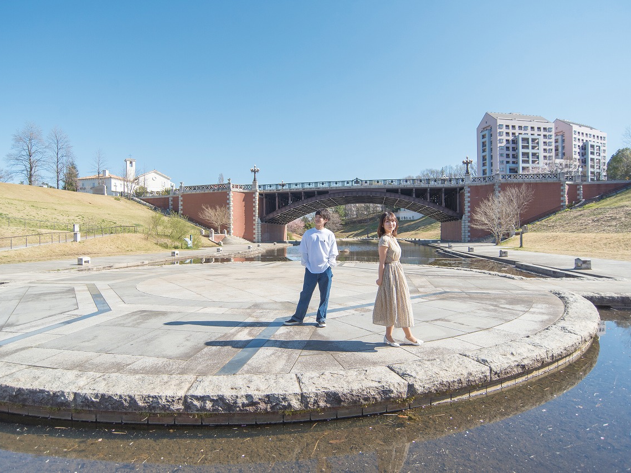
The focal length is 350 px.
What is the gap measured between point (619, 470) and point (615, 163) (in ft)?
256

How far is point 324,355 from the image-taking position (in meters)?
3.93

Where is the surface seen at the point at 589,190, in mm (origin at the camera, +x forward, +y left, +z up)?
(46491, -34839, 5827)

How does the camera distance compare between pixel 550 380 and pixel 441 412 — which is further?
pixel 550 380

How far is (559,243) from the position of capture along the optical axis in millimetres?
30548

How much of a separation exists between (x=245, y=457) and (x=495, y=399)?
2.45m

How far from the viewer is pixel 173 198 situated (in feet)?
188

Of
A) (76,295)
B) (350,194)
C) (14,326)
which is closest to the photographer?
(14,326)

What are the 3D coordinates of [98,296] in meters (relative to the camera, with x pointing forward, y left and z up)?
(7.64, 4.79, -1.31)

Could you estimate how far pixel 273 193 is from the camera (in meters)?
53.8

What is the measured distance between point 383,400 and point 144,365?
94.5 inches

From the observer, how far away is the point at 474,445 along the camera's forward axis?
9.06 feet

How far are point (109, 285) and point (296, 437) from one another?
8.44 metres

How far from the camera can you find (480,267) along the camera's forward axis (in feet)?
53.9

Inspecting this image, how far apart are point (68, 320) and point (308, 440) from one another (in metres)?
4.62

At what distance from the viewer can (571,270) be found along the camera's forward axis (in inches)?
498

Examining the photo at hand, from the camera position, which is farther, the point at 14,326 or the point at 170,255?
the point at 170,255

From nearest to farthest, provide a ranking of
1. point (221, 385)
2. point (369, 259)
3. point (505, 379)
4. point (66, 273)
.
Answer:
point (221, 385)
point (505, 379)
point (66, 273)
point (369, 259)

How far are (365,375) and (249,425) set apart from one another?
43.9 inches

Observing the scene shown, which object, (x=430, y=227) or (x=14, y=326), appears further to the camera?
(x=430, y=227)

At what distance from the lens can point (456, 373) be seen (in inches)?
136

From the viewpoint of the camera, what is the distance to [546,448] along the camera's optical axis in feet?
8.87

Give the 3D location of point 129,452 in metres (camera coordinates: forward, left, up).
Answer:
(2.61, 1.40, -1.62)
